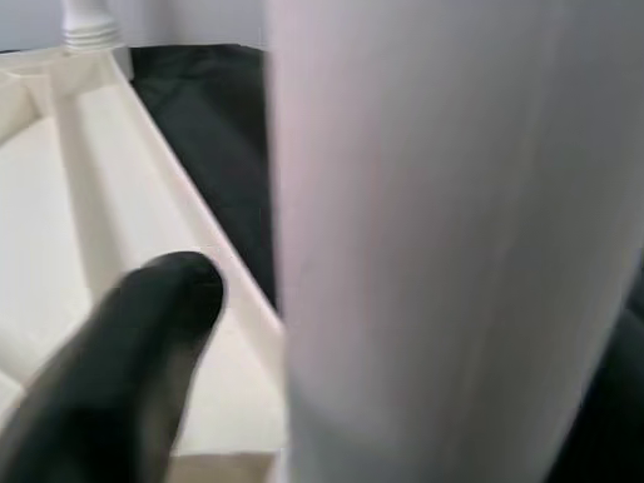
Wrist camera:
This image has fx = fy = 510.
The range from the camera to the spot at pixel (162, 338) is 7.0 cm.
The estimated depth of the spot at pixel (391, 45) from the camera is 5.0 cm.
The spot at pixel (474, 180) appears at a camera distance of 5.4 cm.
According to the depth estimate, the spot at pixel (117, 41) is 48.1 cm from the camera.
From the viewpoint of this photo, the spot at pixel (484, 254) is 5.7 cm away.
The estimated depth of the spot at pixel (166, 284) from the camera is 7.8 cm.
